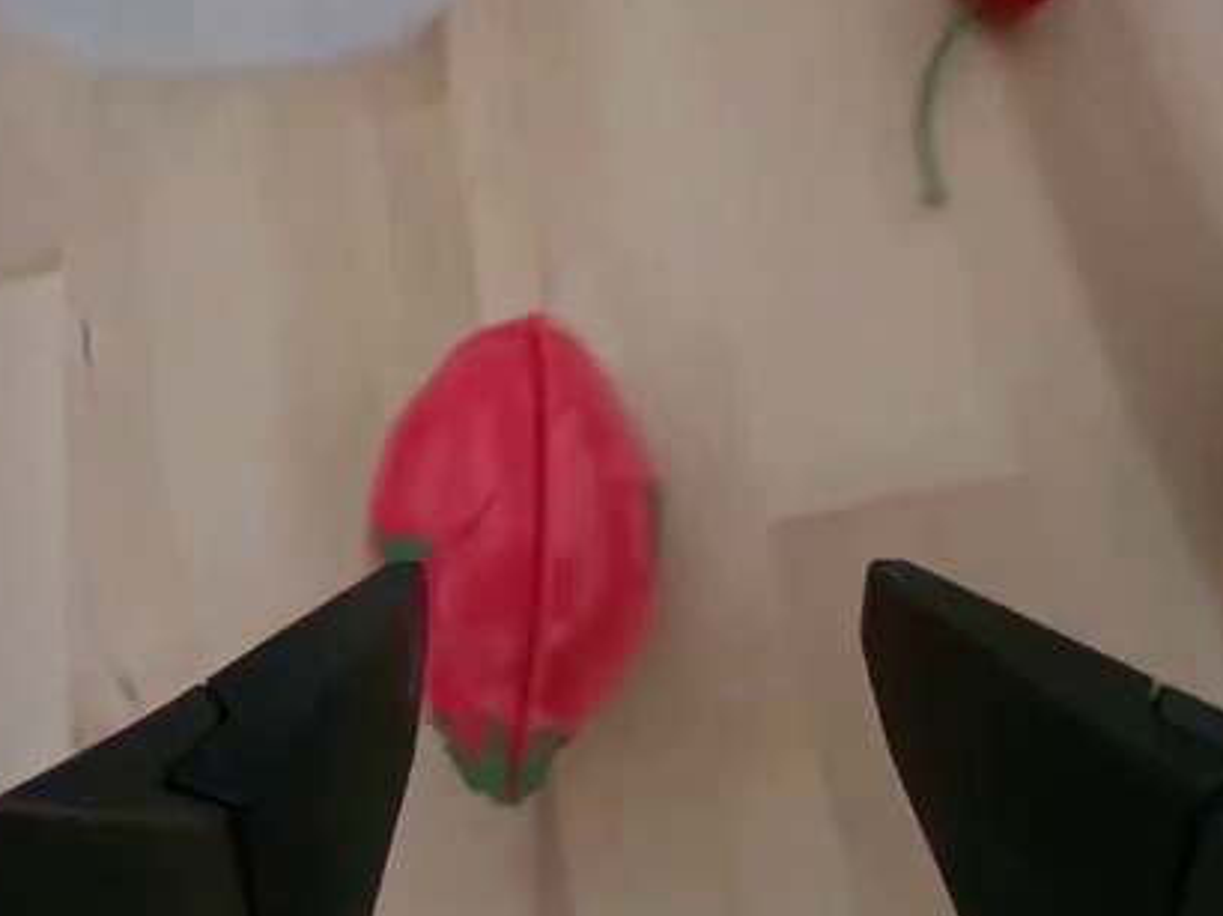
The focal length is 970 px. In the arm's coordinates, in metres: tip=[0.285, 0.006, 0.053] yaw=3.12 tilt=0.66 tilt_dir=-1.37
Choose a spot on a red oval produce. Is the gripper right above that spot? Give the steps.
Red oval produce: pixel (520, 553)
Going straight down, the gripper lands at: (697, 644)
Gap right in the picture ≈ -0.022 m
Gap up in the picture ≈ 0.010 m
Picture right, in the arm's axes = (cos(yaw), sin(yaw)) = (cos(3.12), sin(3.12)) = (-1.000, 0.022)
Picture up, in the arm's axes = (-sin(yaw), cos(yaw)) = (-0.022, -1.000)
Move = gap right × picture right + gap up × picture up = -0.022 × (-1.000, 0.022) + 0.010 × (-0.022, -1.000) = (0.022, -0.010) m
Target = tip + move = (0.285, 0.006) + (0.022, -0.010) = (0.307, -0.004) m
Distance to move = √(0.022² + (-0.010)²) = 0.024 m
Lined up (within 0.02 m)? 0.024 ≥ 0.02, so no
